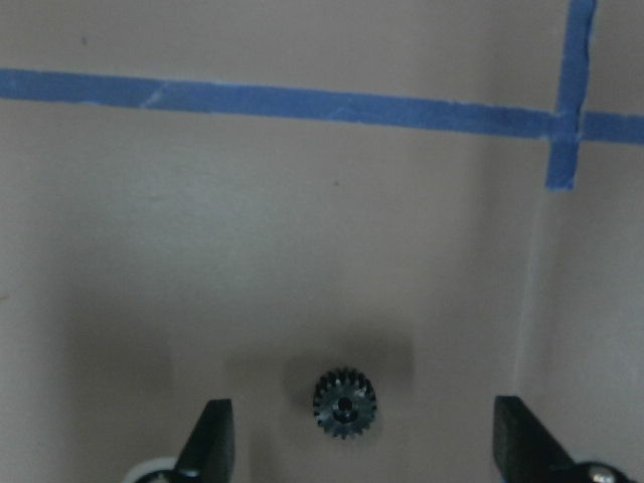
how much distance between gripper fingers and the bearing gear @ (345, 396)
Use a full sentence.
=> Measured from the fingertips, the bearing gear @ (345, 396) is 0.007 m away.
